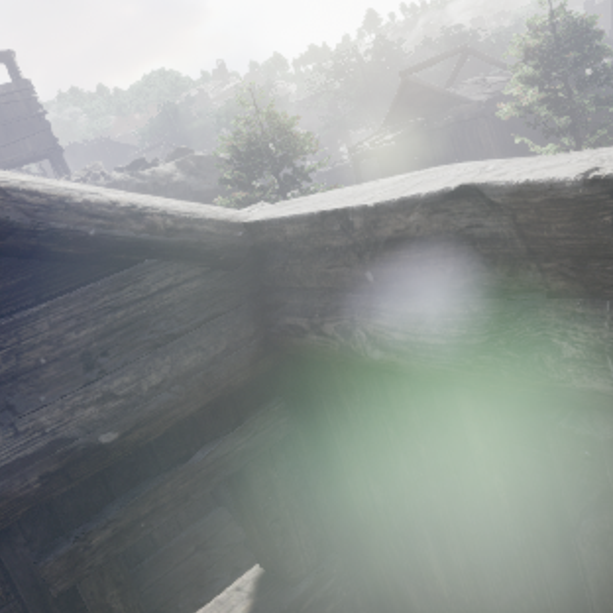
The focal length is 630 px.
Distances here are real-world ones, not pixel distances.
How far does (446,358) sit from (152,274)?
1.52 meters

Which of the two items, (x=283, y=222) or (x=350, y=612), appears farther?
(x=350, y=612)

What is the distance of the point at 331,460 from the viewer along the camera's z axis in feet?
13.3

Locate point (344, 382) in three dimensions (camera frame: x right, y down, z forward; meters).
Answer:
(0.23, 0.38, 3.43)

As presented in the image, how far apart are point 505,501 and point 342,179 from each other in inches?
1727

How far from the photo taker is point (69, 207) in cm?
289

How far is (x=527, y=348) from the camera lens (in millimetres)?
1987

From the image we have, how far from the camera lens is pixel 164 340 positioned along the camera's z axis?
323 cm

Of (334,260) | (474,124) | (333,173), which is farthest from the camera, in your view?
(333,173)

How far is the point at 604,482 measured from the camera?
2.06m

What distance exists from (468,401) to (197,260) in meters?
1.49

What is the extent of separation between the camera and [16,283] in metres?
2.98

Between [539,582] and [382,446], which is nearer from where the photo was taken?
[539,582]

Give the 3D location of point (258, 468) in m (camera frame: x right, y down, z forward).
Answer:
(-0.23, 0.87, 3.78)

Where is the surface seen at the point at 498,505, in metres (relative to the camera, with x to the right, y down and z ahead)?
(0.86, 0.87, 2.84)

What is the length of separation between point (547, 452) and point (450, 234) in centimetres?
97

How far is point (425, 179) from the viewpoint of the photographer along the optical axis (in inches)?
91.3

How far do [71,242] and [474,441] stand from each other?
76.7 inches

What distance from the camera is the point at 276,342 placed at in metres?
3.49

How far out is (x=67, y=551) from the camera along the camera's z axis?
10.2 feet

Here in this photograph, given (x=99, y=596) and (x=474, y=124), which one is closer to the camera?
(x=99, y=596)

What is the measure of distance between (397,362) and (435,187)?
82 cm

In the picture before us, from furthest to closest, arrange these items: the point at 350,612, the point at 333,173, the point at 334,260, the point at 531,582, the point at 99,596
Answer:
the point at 333,173
the point at 350,612
the point at 99,596
the point at 531,582
the point at 334,260
